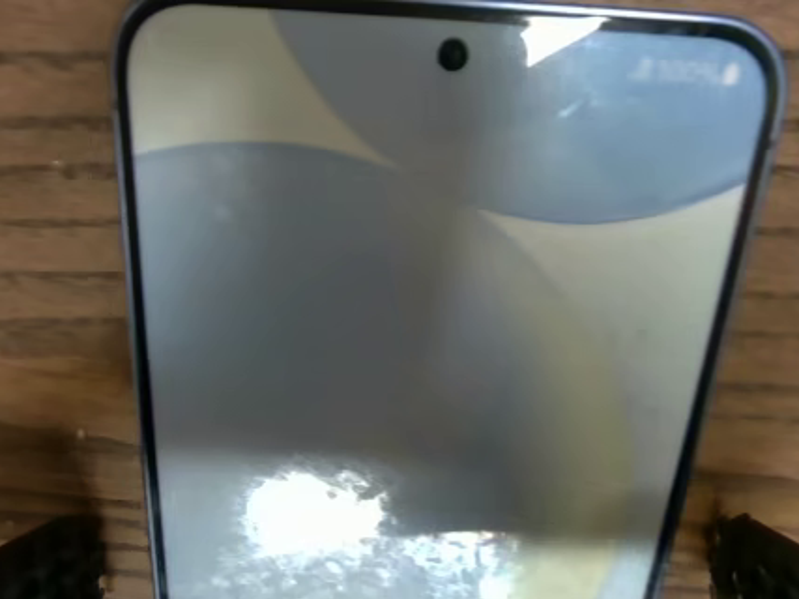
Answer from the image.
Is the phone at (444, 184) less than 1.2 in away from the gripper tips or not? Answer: no
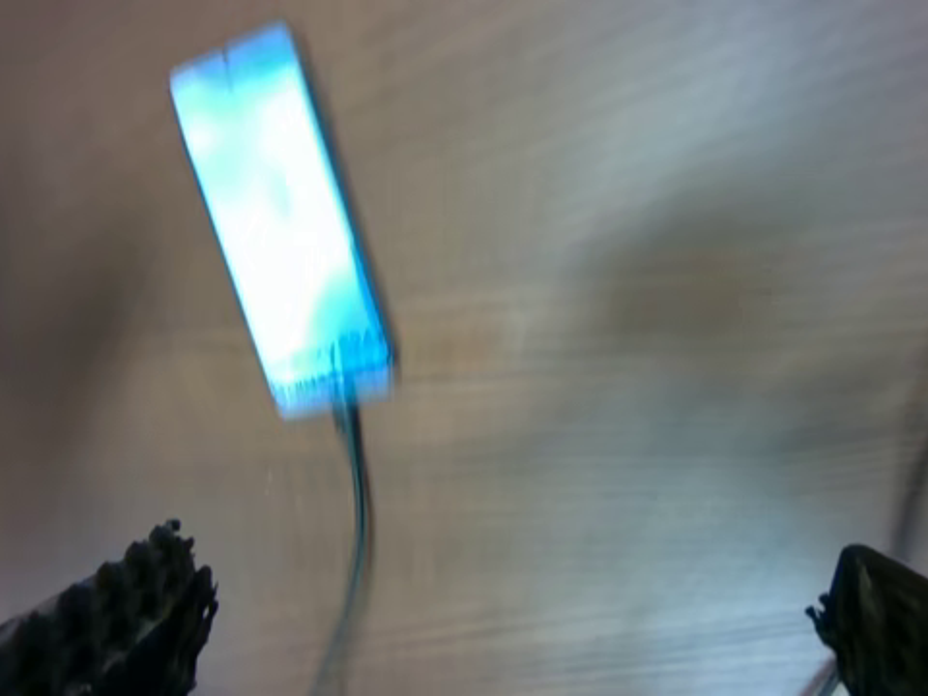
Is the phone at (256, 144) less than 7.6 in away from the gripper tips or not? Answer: no
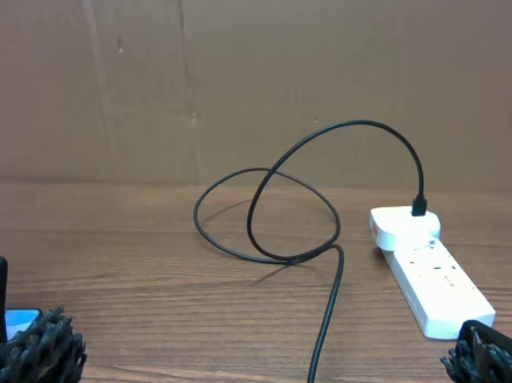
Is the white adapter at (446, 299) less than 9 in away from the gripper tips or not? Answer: no
